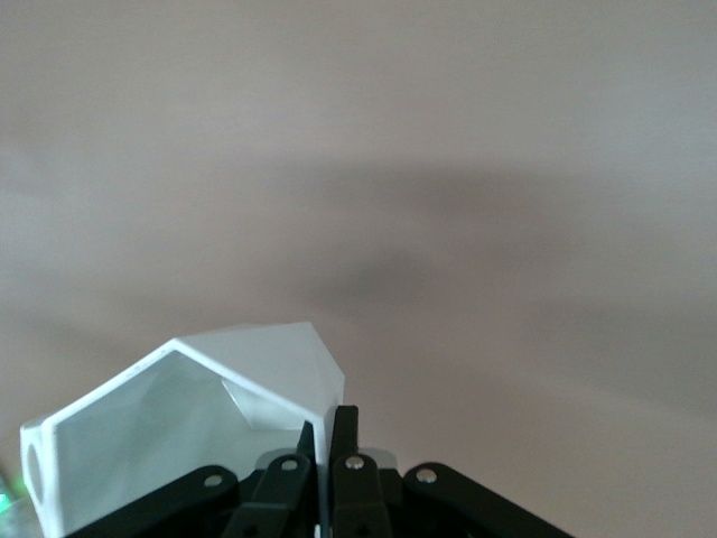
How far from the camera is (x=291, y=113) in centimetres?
40.2

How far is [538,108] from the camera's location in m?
0.311

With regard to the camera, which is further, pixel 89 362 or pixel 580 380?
pixel 89 362

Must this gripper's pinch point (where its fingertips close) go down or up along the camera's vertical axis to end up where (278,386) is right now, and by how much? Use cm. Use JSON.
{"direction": "up", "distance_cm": 2.2}

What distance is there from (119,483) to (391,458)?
31.6cm

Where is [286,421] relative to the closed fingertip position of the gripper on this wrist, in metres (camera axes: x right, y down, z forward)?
(-0.021, 0.005, 0.022)

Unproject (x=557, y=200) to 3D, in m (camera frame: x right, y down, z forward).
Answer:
(0.144, -0.052, 0.318)

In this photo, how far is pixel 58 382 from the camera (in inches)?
27.46

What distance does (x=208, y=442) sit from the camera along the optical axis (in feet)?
0.575

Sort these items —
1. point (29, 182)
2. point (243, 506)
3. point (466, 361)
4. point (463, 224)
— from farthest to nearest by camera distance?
point (29, 182)
point (466, 361)
point (463, 224)
point (243, 506)

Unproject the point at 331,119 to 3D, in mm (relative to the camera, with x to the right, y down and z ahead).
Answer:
(-27, -135, 385)

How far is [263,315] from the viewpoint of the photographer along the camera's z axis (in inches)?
18.48

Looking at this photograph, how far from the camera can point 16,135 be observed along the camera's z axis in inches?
23.68

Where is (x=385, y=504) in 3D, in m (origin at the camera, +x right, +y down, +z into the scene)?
(0.005, 0.052, 0.095)

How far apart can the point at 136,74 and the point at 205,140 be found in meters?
0.121

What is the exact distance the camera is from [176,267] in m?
0.514

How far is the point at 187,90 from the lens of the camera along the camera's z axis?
450 millimetres

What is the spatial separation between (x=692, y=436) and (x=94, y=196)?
0.668 m

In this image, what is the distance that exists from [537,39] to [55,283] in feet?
2.275

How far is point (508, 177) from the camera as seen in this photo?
330 mm

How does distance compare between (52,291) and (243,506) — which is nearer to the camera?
(243,506)

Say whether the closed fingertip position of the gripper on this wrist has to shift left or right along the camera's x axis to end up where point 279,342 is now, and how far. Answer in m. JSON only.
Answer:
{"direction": "left", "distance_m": 0.022}

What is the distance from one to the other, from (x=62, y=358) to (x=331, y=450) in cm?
72.0

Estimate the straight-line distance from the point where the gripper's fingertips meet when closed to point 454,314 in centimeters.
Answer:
22.9

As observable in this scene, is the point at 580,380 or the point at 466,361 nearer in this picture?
the point at 580,380

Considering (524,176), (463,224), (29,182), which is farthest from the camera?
(29,182)

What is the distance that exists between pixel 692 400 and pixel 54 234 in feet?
2.479
